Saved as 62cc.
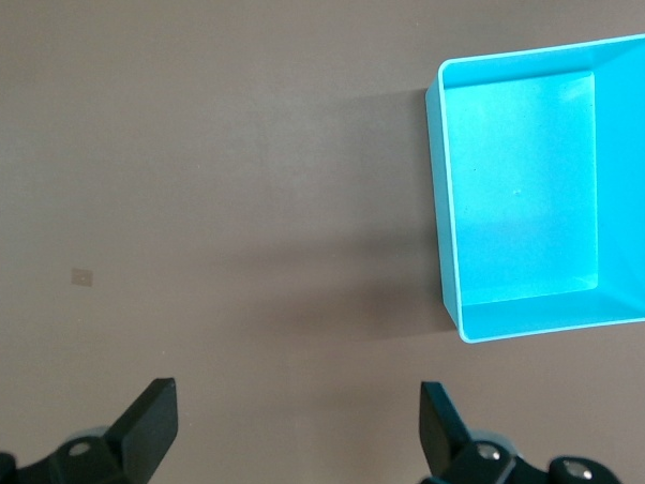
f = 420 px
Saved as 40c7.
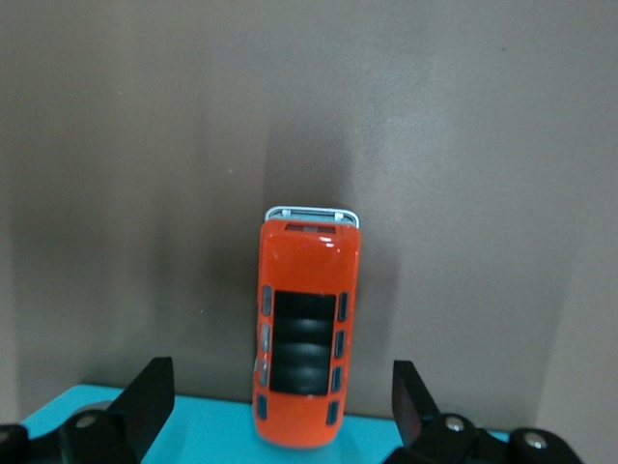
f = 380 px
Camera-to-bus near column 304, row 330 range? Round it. 17 cm.
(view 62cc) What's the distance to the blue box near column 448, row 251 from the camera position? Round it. 51 cm.
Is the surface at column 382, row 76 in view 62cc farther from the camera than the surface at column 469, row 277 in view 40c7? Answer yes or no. Yes.
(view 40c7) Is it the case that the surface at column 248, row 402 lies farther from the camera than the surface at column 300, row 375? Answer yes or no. Yes.
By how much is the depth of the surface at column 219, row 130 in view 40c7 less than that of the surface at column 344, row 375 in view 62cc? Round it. 39 cm.
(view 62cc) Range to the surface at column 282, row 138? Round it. 55 cm.
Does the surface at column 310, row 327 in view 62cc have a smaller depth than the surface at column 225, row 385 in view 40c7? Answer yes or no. No.
